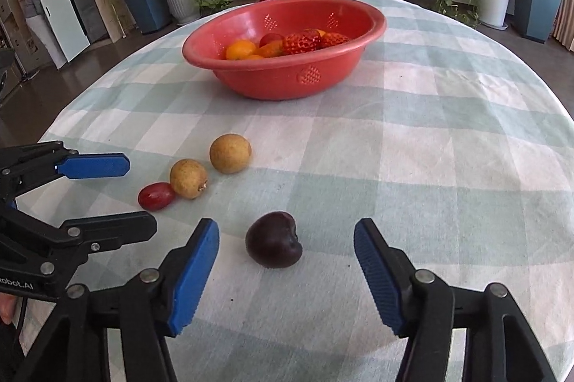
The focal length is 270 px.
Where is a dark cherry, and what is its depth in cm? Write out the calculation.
Location: (274, 239)
Edge pixels: (264, 214), (280, 268)
Size in the image = √((280 − 264)² + (268 − 214)²) = 56 px
Actual size ≈ 2.9 cm
Distance from the camera = focal length × actual size / size in the image = 270 × 2.9 / 56 = 14.0 cm
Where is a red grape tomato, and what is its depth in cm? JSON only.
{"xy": [157, 196], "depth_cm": 16.7}
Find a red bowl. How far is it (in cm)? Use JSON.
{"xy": [283, 85], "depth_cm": 20.7}
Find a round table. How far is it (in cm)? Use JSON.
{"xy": [459, 157], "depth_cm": 16.3}
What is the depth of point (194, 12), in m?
2.050
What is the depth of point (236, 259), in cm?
14.5
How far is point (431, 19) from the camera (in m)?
0.348
